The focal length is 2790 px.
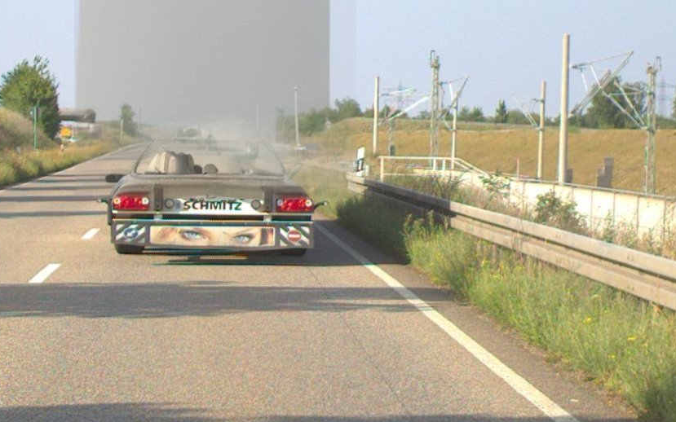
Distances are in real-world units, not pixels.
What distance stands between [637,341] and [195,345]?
3.93m

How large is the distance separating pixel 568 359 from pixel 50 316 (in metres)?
5.42

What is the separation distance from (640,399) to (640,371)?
1.71 feet

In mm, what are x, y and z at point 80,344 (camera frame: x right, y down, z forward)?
(-1838, 948, 19927)

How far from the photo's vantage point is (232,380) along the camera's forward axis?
56.8 feet

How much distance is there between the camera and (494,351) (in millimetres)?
19999

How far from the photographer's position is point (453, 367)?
1869 centimetres

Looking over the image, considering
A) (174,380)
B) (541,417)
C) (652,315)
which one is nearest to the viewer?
(541,417)

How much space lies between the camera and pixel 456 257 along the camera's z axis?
1182 inches

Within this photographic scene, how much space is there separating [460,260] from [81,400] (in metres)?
12.7

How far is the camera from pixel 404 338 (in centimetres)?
2134

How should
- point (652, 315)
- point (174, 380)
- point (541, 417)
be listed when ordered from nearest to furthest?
1. point (541, 417)
2. point (174, 380)
3. point (652, 315)

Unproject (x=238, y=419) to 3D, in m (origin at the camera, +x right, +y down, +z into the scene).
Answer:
(-0.53, 1.12, 15.00)

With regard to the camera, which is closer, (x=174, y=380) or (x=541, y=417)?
(x=541, y=417)

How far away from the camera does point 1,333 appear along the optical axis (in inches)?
821

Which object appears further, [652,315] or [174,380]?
[652,315]

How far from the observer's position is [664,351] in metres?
16.3

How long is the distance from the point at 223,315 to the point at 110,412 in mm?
8466

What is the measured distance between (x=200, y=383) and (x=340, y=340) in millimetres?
3730

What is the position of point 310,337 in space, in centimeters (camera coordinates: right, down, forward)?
(-21, 95, 2112)

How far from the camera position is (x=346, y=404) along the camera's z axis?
1594 cm

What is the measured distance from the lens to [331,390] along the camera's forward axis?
16.8 m
